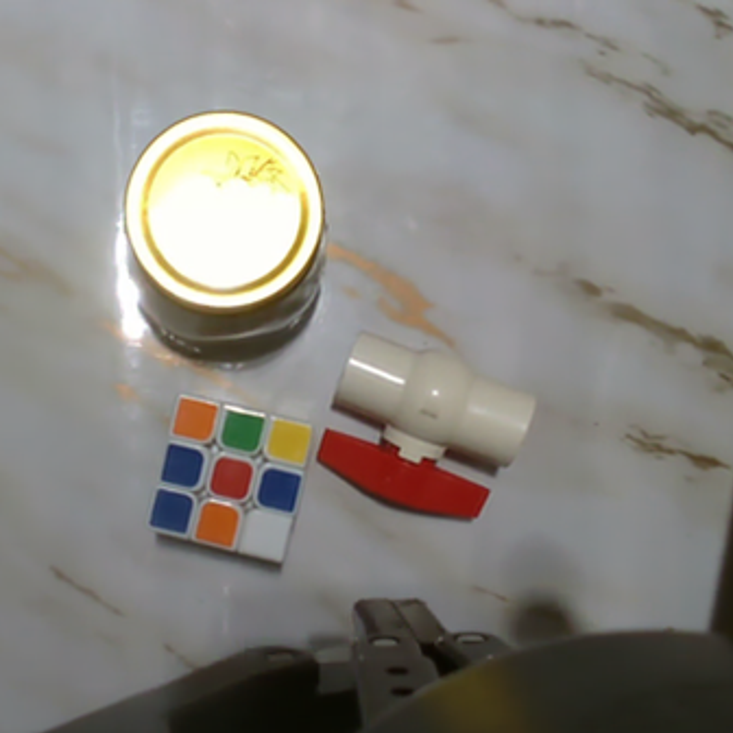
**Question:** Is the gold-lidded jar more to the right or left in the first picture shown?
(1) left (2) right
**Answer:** (1) left

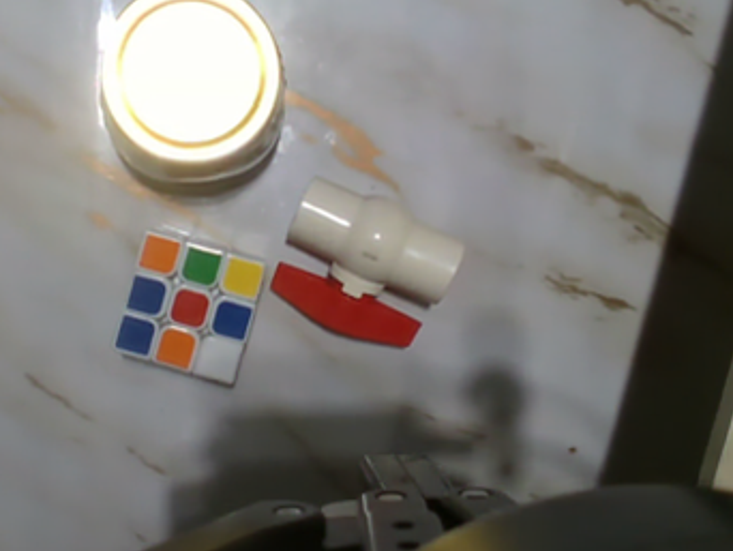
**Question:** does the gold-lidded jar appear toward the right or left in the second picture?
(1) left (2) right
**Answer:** (1) left

